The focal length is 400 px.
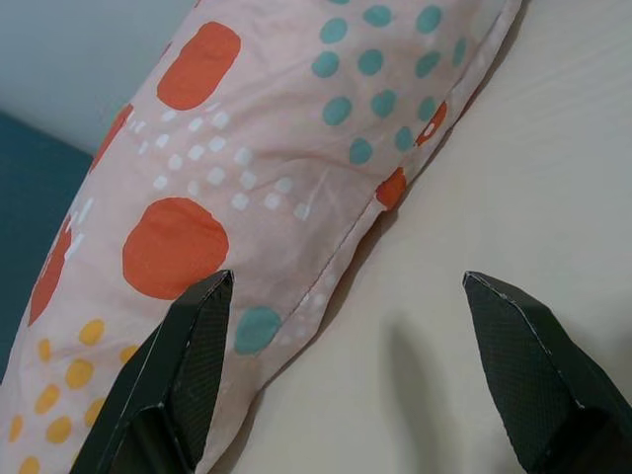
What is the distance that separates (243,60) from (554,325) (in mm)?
154

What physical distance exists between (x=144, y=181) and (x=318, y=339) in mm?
114

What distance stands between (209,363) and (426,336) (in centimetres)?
10.7

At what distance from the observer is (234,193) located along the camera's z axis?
0.561 feet

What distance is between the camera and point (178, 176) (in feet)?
0.566

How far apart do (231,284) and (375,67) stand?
0.400 feet

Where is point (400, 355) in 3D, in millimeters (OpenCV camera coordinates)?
(35, 52, 169)

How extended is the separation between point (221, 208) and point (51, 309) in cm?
9.3

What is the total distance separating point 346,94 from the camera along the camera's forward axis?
0.177 meters

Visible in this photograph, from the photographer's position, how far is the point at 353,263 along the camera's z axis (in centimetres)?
22.1

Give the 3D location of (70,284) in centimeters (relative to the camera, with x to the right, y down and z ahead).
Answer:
(-11.3, 2.5, 18.3)

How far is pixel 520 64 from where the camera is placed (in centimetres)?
21.3

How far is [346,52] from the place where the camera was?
17.3cm

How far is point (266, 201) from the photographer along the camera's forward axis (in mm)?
175

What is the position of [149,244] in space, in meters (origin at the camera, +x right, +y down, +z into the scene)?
(-0.073, 0.006, 0.174)

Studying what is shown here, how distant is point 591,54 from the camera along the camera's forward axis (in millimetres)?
186

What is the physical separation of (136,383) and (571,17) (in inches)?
10.02

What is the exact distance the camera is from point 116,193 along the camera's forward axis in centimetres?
18.8
